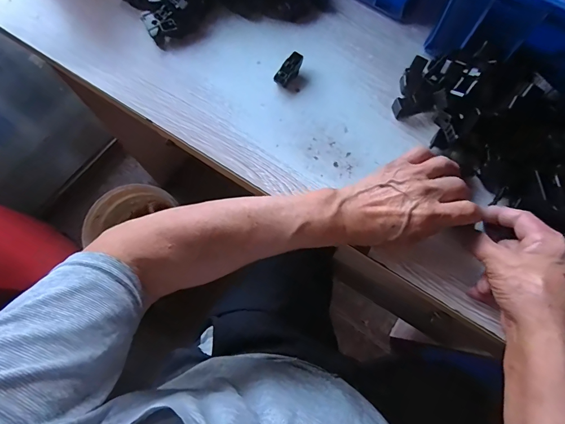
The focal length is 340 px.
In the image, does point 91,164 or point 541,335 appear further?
point 91,164

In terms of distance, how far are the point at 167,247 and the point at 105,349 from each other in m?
0.095

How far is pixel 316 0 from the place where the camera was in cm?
46.6

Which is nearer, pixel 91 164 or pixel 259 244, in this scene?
pixel 259 244

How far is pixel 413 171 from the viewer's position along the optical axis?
1.143 feet

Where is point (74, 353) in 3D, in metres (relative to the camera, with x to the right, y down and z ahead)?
(-0.142, 0.097, 0.234)

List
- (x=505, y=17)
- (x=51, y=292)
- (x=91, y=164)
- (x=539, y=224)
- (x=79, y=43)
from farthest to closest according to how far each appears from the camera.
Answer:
(x=91, y=164)
(x=79, y=43)
(x=505, y=17)
(x=539, y=224)
(x=51, y=292)

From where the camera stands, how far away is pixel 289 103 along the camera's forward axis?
440 millimetres

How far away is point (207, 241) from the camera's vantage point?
32.7cm

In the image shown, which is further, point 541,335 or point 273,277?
point 273,277

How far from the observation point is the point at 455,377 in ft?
2.438

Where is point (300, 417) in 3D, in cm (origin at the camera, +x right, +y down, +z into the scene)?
(1.7, 18.8, 31.3)

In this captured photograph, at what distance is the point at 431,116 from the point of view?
432mm

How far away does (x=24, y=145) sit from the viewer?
122.7 cm

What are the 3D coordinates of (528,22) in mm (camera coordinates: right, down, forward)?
(258, -200, 361)

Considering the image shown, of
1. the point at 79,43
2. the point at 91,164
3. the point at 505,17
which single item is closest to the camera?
the point at 505,17

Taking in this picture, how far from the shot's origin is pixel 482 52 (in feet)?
1.311

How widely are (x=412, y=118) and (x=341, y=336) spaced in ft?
2.597

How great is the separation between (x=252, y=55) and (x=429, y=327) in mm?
684

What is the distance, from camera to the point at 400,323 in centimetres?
103.3

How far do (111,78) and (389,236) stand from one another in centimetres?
40.9

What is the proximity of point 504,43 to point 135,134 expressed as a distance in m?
1.114

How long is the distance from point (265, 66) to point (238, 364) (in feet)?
1.239
